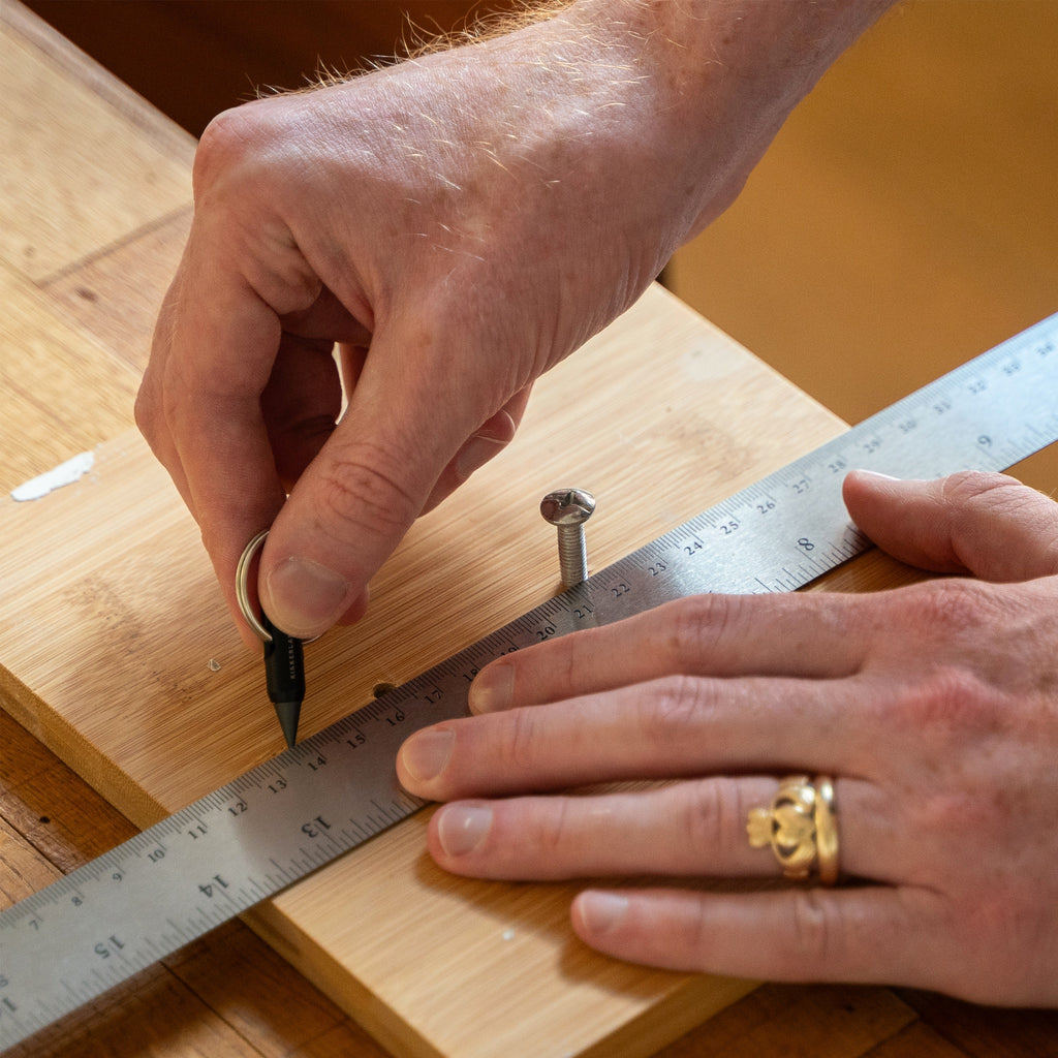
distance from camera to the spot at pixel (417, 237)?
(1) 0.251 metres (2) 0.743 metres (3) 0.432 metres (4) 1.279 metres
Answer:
3
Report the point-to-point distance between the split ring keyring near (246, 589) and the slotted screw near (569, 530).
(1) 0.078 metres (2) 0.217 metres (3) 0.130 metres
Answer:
1
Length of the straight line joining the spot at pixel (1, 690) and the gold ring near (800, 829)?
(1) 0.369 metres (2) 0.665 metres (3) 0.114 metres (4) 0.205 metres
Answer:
4
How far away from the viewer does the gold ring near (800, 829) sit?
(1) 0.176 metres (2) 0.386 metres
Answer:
2
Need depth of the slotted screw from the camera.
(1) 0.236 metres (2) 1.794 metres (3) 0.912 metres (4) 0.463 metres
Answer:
4
